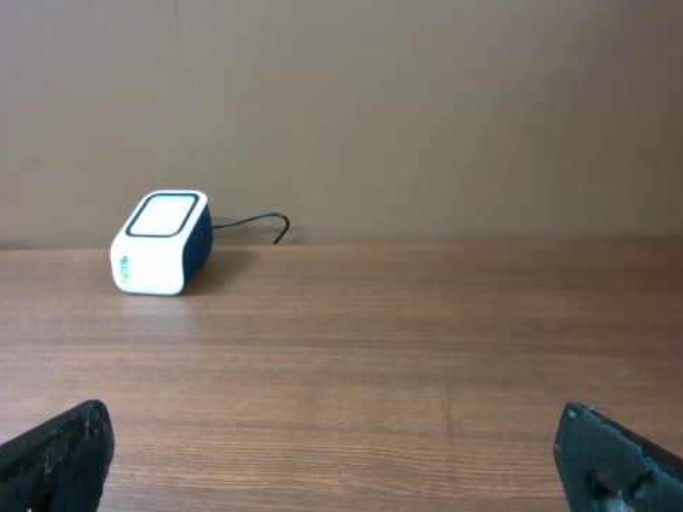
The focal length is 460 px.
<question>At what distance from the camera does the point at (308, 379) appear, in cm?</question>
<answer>38.8 cm</answer>
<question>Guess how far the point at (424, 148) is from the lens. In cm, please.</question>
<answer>58.9 cm</answer>
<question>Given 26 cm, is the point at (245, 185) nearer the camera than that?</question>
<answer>No</answer>
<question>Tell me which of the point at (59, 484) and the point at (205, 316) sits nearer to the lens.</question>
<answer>The point at (59, 484)</answer>
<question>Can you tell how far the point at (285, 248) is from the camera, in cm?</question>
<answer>63.1 cm</answer>
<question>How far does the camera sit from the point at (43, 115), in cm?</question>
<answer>59.6 cm</answer>
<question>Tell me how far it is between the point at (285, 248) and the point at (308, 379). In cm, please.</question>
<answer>27.3 cm</answer>
